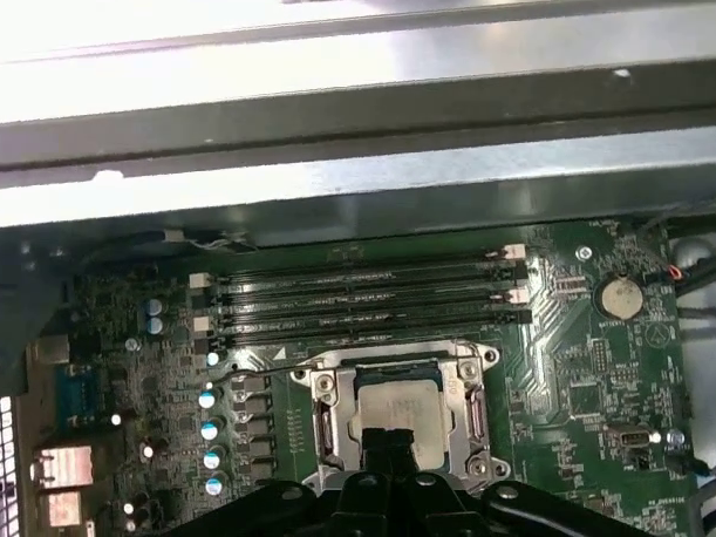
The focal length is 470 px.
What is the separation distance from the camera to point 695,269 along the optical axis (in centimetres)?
24.0

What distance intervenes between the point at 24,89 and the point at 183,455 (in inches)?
8.62

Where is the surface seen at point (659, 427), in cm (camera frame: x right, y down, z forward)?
(14.9, 7.8, 22.8)

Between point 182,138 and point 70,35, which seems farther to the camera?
point 70,35

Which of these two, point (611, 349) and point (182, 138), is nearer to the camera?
point (182, 138)

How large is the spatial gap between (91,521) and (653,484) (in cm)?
26.8

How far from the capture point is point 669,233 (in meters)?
0.25

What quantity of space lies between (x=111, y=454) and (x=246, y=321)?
3.44 inches

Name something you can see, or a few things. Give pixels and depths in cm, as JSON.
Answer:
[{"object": "case wall", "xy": [359, 124], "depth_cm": 8.2}]

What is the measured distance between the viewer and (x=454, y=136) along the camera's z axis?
8.3cm

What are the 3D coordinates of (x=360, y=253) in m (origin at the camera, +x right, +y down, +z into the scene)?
(0.001, -0.007, 0.230)

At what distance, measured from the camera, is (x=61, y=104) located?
256mm

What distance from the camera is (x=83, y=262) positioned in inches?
6.78

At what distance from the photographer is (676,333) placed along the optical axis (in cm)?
23.0

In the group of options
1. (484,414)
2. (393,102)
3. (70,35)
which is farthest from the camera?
(70,35)

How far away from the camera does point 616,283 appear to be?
8.87 inches

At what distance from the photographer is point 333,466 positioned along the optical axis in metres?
0.22

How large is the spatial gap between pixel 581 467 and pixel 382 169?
21.2 cm
